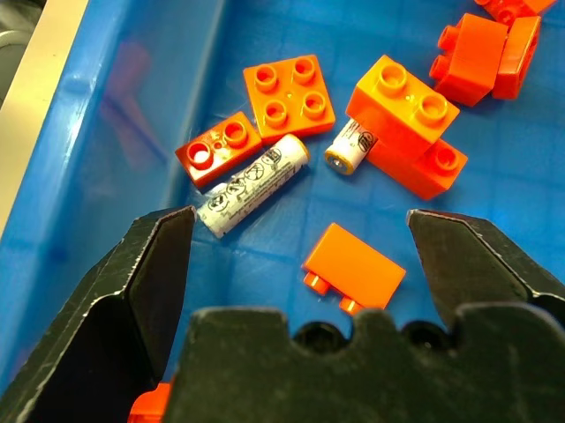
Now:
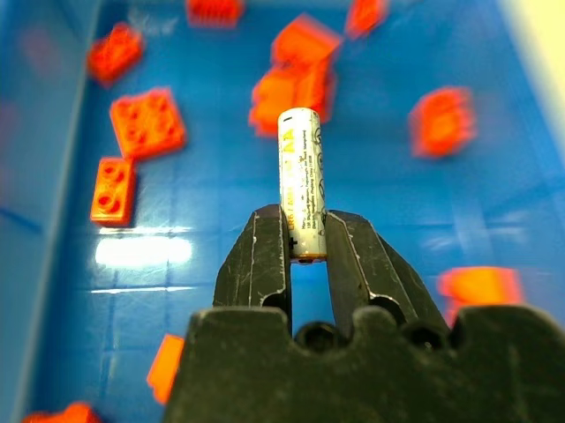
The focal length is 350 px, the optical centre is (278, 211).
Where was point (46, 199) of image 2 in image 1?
[174, 124]
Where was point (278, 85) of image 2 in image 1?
[470, 34]
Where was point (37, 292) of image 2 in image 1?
hidden
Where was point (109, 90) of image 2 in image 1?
[254, 1]
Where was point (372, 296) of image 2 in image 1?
on the gripper
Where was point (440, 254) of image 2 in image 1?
out of view
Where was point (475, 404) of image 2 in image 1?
on the gripper
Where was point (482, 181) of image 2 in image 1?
out of view
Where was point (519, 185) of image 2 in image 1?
out of view
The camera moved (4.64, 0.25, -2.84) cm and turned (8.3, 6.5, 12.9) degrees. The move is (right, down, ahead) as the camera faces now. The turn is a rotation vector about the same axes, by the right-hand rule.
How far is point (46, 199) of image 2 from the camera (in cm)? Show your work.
In image 1: (174, 124)
Lens distortion: small
Corrected for the turn = (174, 124) rotated by (-8.3, -6.5, -12.9) degrees = (120, 204)
Parallax in x = 120 - 46 = 74 px
Pixels from centre = 120 - 278 = -158 px
Depth = (focal length · move right - pixels from centre · move ahead) / parallax = (350 · 4.64 - (-158) · (-2.84)) / 74 = (1624 - 448.72) / 74 = 1175.28 / 74 = 15.9 cm
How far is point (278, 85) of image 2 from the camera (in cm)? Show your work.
In image 1: (470, 34)
Lens distortion: small
Corrected for the turn = (470, 34) rotated by (-8.3, -6.5, -12.9) degrees = (378, 70)
Parallax in x = 378 - 278 = 100 px
Pixels from centre = 378 - 278 = 100 px
Depth = (focal length · move right - pixels from centre · move ahead) / parallax = (350 · 4.64 - 100 · (-2.84)) / 100 = (1624 - (-284)) / 100 = 1908 / 100 = 19.1 cm
